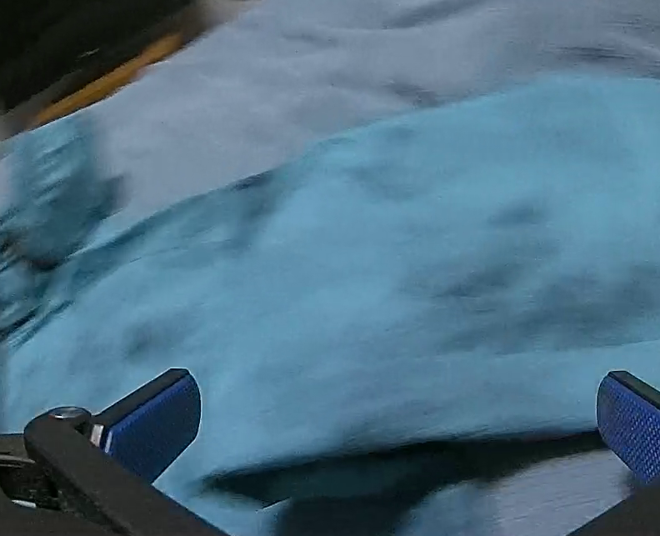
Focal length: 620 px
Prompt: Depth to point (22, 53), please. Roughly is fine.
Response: That's 70 inches.

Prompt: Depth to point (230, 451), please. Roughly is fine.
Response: That's 10 inches.

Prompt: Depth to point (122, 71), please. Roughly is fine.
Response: That's 71 inches.

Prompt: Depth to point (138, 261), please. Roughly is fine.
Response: That's 23 inches.

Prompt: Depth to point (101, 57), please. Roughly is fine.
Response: That's 72 inches.

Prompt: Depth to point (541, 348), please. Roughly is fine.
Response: That's 11 inches.

